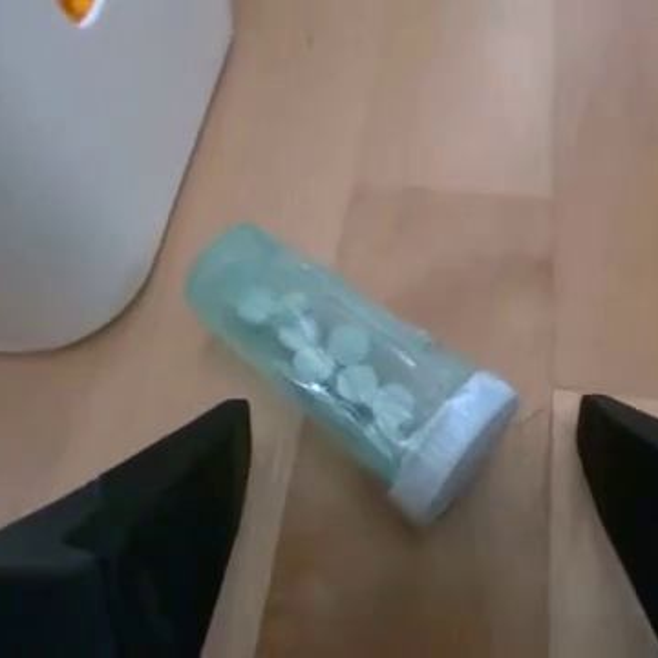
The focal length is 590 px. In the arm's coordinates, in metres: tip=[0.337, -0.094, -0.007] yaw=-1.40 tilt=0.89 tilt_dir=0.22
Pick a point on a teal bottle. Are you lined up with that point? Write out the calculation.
Teal bottle: at (344, 382)
Going straight down, the gripper lands at: (429, 431)
Error right in the picture ≈ -0.014 m
Error up in the picture ≈ 0.006 m
Picture right, in the arm's axes = (cos(yaw), sin(yaw)) = (cos(-1.40), sin(-1.40)) = (0.170, -0.985)
Picture up, in the arm's axes = (-sin(yaw), cos(yaw)) = (0.985, 0.170)
Move = error right · picture right + error up · picture up = -0.014 · (0.170, -0.985) + 0.006 · (0.985, 0.170) = (0.004, 0.015) m
New position = tip + move = (0.337, -0.094) + (0.004, 0.015) = (0.341, -0.079) m
Length of the move = √(0.004² + 0.015²) = 0.016 m
Lined up (within 0.02 m)? 0.016 < 0.02, so yes
